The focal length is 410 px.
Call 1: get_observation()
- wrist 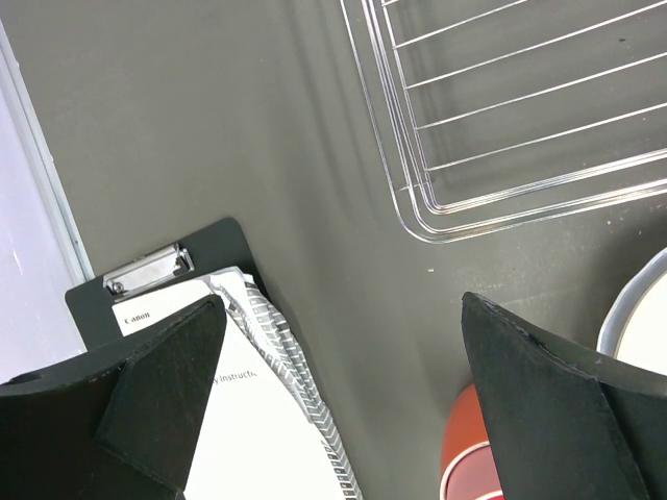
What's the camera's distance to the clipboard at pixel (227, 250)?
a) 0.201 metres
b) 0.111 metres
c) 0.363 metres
c) 0.363 metres
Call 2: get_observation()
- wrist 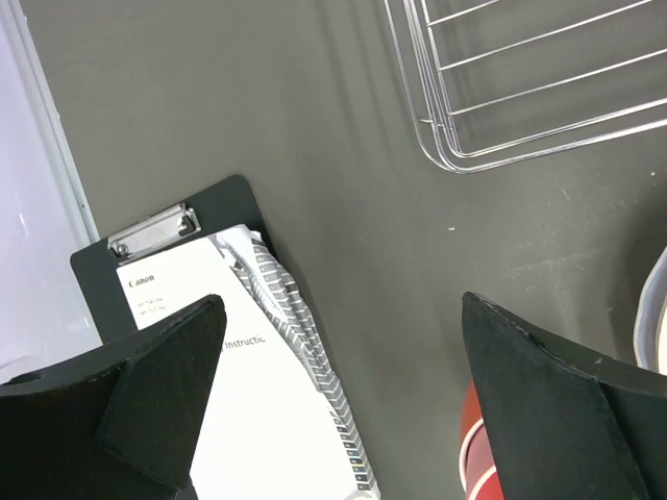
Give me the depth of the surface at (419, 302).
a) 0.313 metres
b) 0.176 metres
a) 0.313 metres
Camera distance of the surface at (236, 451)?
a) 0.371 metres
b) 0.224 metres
a) 0.371 metres
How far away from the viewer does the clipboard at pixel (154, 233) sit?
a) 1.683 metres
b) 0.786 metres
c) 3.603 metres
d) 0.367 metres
d) 0.367 metres
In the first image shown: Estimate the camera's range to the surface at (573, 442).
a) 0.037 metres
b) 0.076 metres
b) 0.076 metres
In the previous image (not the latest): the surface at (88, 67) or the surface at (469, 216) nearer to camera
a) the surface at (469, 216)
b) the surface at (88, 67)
a) the surface at (469, 216)
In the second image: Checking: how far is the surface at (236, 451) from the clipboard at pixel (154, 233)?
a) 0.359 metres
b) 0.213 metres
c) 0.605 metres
b) 0.213 metres
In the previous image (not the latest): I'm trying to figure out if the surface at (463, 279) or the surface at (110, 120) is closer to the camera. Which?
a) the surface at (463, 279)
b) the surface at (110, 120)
a) the surface at (463, 279)
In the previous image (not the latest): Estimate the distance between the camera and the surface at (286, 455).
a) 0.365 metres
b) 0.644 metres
a) 0.365 metres
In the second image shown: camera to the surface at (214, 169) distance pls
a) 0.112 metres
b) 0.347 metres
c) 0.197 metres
b) 0.347 metres
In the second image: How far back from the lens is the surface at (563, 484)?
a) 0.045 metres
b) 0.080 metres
b) 0.080 metres
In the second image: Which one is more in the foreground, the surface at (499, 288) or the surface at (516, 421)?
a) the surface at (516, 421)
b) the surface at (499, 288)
a) the surface at (516, 421)
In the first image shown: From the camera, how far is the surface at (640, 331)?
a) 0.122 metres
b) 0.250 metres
b) 0.250 metres
